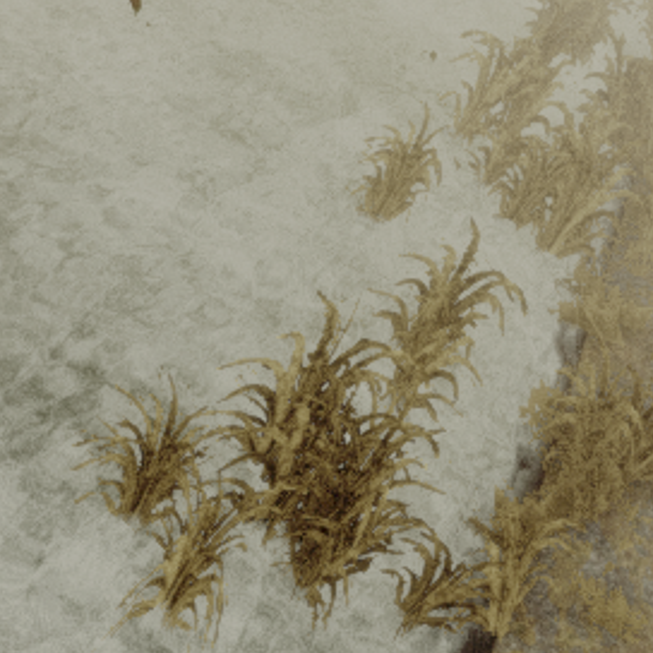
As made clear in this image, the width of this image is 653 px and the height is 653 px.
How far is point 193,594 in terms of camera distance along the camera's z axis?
465 cm

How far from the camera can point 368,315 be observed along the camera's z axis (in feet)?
23.1

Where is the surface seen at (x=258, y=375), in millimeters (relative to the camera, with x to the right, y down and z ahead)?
(-458, 322, 6394)

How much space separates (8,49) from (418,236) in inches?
163

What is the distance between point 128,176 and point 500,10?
276 inches

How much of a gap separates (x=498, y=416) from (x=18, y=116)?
4.84m

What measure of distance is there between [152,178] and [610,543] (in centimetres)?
487

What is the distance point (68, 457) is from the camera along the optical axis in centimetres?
566

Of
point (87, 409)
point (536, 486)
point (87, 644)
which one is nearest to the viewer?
point (87, 644)

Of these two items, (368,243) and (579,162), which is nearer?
(579,162)

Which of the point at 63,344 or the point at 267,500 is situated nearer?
the point at 267,500

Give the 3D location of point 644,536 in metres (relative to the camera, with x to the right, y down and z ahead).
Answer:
(2.51, 1.63, 6.01)

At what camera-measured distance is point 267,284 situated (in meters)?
6.90

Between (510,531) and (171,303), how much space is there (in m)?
3.23

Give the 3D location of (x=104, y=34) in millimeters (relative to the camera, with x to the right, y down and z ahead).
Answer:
(-2165, -2968, 7975)

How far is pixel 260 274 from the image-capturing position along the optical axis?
6.93 m

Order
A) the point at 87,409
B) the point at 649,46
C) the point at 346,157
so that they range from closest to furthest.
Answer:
the point at 87,409 → the point at 346,157 → the point at 649,46

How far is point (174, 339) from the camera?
6348 millimetres

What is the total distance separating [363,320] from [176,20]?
409 cm

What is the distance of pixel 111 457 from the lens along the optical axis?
4.66 meters

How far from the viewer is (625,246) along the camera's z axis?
8184 mm

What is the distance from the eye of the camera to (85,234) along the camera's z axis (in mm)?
6622

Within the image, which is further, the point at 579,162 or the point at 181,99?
the point at 181,99
